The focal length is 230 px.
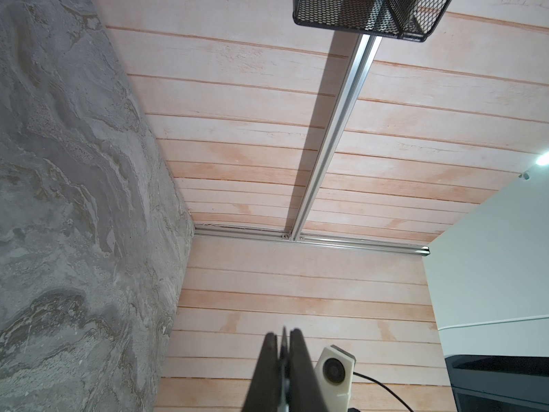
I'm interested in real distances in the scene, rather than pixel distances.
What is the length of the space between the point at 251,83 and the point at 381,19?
0.256 m

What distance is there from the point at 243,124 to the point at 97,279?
0.371 meters

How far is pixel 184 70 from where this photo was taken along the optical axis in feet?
1.373

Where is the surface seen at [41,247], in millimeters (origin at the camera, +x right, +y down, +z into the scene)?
(-255, 43, 261)

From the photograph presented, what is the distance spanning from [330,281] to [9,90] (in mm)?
868

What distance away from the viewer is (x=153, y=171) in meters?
0.499

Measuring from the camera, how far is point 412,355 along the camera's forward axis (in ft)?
2.534

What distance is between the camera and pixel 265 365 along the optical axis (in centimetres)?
7.3

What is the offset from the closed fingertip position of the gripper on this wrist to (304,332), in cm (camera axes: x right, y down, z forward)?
(10.2, 35.3, 68.6)

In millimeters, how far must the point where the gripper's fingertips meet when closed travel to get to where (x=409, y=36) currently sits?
273

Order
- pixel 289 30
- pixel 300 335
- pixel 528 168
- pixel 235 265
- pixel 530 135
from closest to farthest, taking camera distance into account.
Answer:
pixel 300 335, pixel 289 30, pixel 530 135, pixel 528 168, pixel 235 265

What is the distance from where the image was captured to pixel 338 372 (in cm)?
21.9

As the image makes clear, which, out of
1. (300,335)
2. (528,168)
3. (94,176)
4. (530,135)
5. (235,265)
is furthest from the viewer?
(235,265)

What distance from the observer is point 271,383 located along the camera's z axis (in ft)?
0.215

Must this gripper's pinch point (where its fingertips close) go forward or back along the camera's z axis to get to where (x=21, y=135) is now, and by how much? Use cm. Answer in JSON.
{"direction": "forward", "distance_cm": 14.2}

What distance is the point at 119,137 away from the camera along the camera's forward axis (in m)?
0.382

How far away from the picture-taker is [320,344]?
0.764 meters

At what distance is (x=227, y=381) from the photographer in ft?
2.284

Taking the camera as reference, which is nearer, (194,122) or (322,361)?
(322,361)

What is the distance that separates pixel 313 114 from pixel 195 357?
0.739 metres

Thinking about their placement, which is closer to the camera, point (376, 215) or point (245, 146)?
point (245, 146)

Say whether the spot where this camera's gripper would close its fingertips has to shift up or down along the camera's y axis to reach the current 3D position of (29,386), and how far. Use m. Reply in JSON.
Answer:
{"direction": "down", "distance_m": 0.131}

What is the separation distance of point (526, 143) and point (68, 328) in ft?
3.050

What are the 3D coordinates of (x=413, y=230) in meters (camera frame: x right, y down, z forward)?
(0.535, 0.090, 0.864)

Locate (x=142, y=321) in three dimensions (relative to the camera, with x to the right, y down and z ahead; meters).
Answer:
(-0.285, 0.235, 0.505)

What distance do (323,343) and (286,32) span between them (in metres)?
0.812

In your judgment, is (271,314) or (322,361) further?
(271,314)
